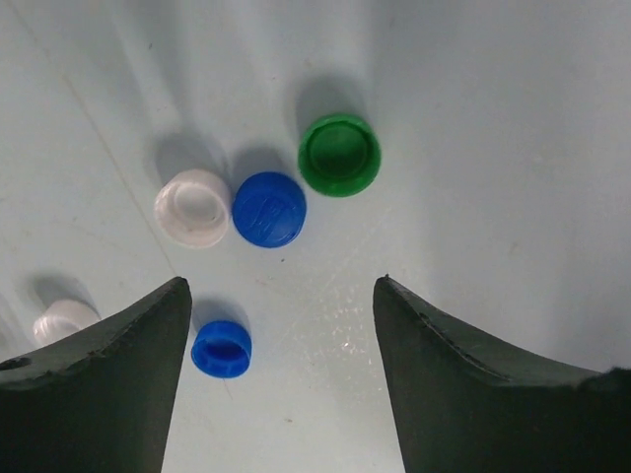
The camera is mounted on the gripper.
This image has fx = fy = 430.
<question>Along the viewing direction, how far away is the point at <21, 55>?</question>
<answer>0.152m.</answer>
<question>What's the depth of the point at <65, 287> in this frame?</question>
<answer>0.209m.</answer>
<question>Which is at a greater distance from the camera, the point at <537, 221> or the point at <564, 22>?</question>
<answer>The point at <537, 221>.</answer>
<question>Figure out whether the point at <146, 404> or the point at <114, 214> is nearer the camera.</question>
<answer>The point at <146, 404>.</answer>
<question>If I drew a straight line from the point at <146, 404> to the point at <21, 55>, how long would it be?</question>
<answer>0.141m.</answer>
